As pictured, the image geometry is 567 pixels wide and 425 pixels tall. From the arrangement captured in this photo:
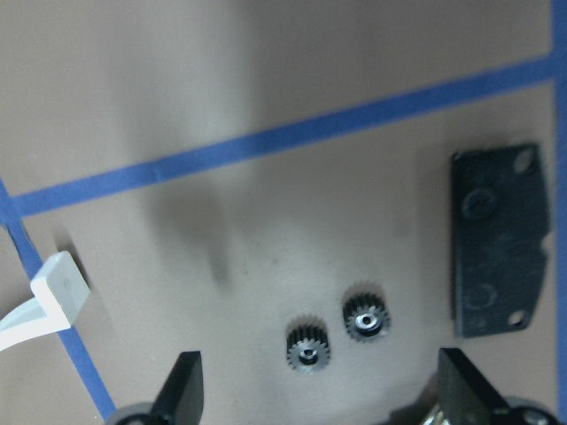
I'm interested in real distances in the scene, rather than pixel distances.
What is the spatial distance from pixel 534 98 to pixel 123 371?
23.0 centimetres

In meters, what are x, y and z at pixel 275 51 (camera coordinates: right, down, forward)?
(-0.004, -0.064, 0.161)

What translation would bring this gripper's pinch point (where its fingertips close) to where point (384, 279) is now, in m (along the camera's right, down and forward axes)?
(0.034, -0.026, 0.036)

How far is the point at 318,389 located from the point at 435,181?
0.124 metres

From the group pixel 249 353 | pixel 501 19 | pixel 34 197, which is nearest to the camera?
pixel 501 19

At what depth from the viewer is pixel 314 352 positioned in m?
0.207

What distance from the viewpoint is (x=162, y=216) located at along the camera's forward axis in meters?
0.183

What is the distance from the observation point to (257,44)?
6.29 inches

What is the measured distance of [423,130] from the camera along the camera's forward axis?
6.77 inches

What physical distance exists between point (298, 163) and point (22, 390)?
18.6 cm

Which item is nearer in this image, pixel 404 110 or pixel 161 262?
pixel 404 110

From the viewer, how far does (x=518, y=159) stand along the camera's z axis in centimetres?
16.8

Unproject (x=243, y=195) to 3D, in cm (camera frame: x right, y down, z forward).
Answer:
(-1.9, -0.8, 18.0)

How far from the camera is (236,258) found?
19.1cm

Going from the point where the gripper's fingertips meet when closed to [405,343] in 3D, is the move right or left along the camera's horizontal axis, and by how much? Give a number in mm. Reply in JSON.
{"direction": "right", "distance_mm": 48}

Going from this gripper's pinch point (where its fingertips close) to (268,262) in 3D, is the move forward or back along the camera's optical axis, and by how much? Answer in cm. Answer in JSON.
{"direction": "forward", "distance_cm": 3.2}

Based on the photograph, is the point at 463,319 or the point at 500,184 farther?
the point at 463,319

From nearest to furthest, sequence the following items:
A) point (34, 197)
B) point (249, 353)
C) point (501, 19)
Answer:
point (501, 19)
point (34, 197)
point (249, 353)

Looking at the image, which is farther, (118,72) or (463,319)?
(463,319)

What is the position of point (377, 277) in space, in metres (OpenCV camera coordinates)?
(0.044, 0.030, 0.196)

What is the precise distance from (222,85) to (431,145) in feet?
0.297

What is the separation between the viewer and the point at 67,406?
0.218 metres

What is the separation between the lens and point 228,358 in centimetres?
21.0

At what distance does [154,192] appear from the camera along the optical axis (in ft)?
0.588

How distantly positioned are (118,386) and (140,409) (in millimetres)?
18

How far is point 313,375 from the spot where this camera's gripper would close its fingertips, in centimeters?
6.1

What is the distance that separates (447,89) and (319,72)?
5.3 cm
